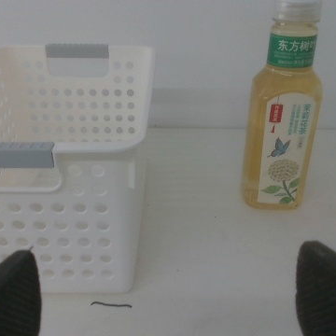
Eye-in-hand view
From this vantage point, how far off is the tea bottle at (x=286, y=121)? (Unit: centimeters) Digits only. 38
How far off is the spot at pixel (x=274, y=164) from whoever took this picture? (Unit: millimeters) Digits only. 405
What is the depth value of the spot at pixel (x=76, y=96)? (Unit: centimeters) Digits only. 50
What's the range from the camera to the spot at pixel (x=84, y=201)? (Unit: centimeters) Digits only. 28
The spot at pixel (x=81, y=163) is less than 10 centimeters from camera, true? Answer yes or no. No
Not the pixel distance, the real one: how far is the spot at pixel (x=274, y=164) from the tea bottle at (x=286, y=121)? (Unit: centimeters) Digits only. 4
